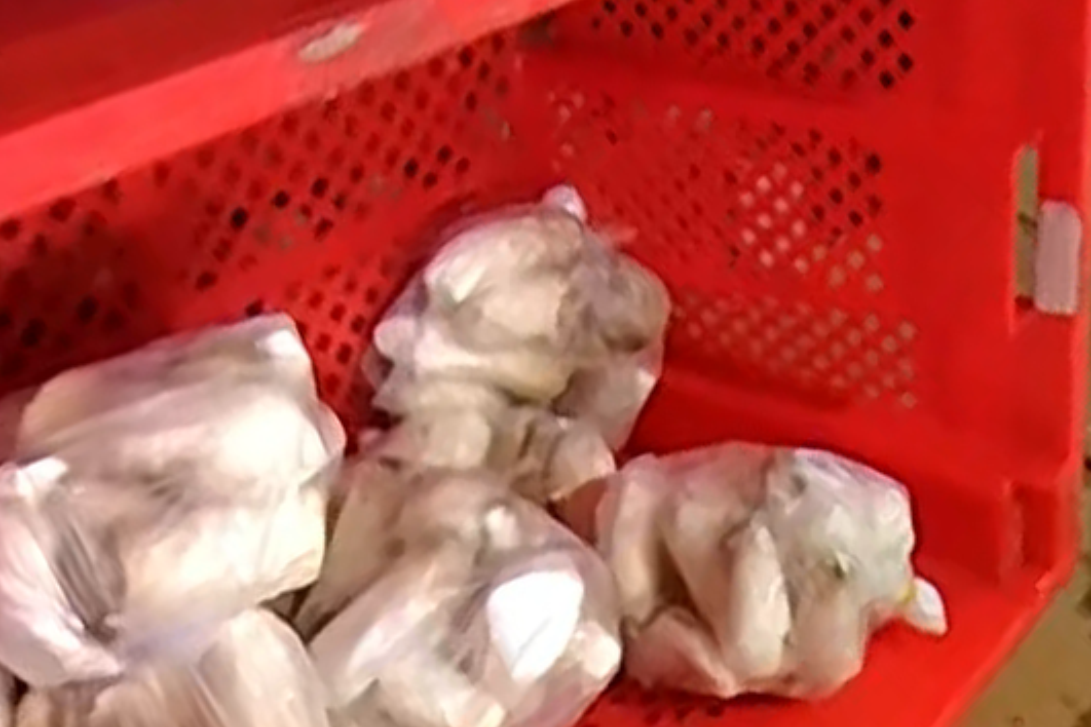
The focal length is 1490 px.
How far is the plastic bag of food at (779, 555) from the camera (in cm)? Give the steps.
Edges: (561, 516), (913, 519)
True size ≈ 16.4 cm
Size in pixels = √((913 − 561)² + (519 − 516)²) = 352 px
Distance from the camera = focal length × true size / size in pixels = 1490 × 16.4 / 352 = 69.4 cm
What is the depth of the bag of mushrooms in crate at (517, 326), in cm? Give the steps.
Edges: (553, 187), (553, 502)
True size ≈ 16.8 cm
Size in pixels = 502 − 187 = 315 px
Distance from the camera = focal length × true size / size in pixels = 1490 × 16.8 / 315 = 79.5 cm
